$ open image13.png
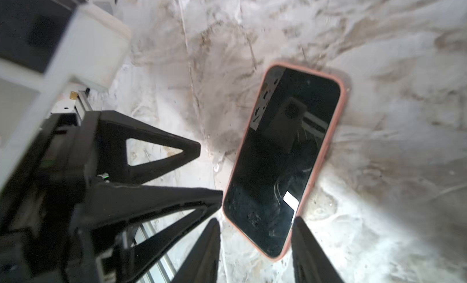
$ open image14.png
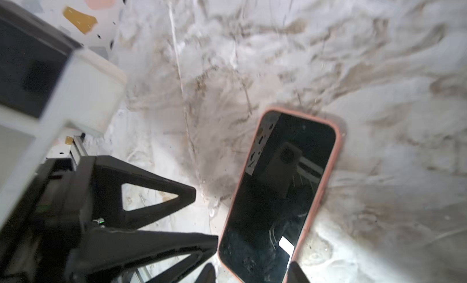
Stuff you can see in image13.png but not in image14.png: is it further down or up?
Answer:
Down
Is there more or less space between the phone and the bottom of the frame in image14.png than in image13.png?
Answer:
Less
